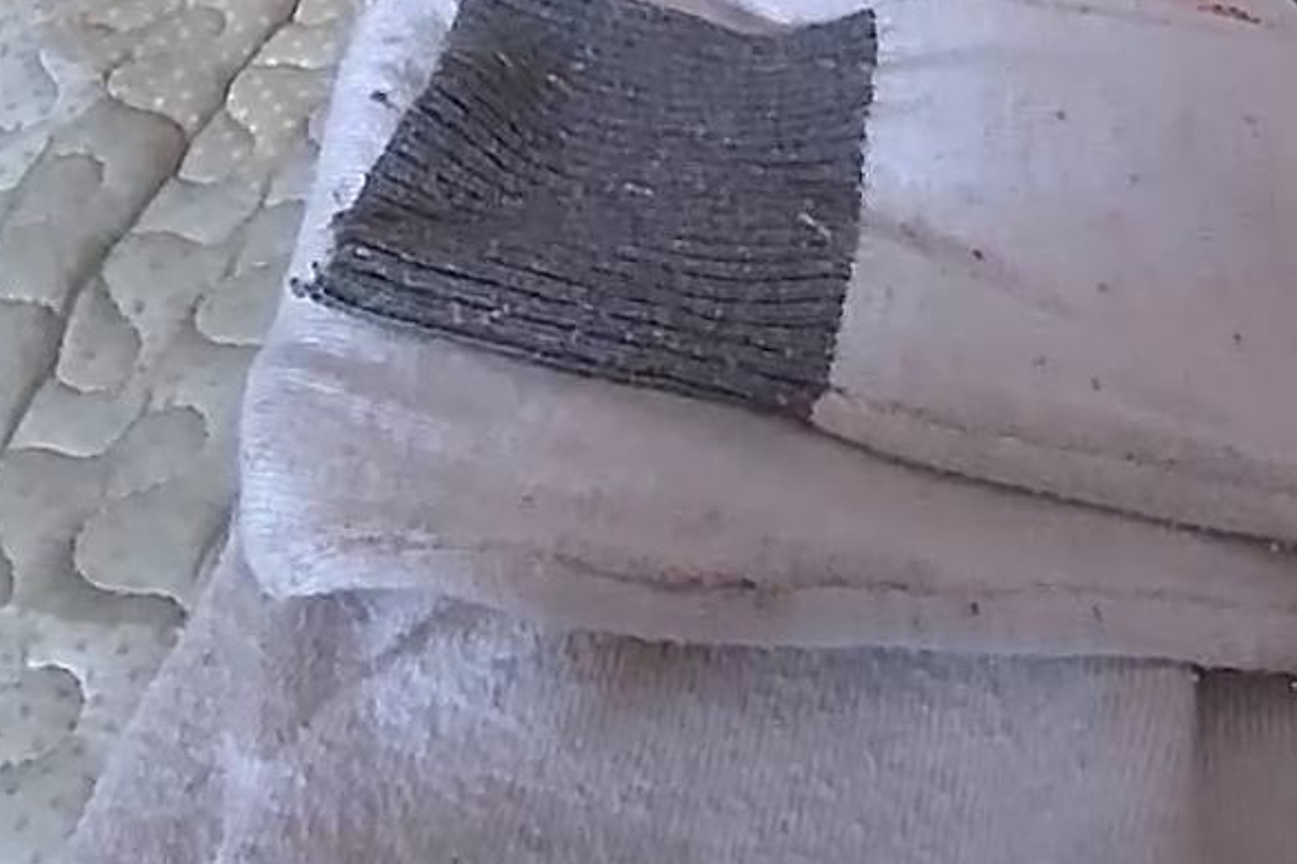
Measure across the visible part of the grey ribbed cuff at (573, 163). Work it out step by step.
Physical size ≈ 6.8 cm
Edge pixels: (396, 128), (859, 221)
Size in pixels = √((859 − 396)² + (221 − 128)²) = 472 px
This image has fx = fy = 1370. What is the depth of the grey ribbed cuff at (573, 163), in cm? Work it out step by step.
Depth = focal length × physical size / size in pixels = 1370 × 6.8 / 472 = 19.7 cm
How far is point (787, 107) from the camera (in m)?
0.202
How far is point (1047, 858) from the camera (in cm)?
15.1
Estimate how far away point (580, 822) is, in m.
0.160
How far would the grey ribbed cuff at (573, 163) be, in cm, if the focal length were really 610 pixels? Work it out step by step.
Depth = focal length × physical size / size in pixels = 610 × 6.8 / 472 = 8.8 cm
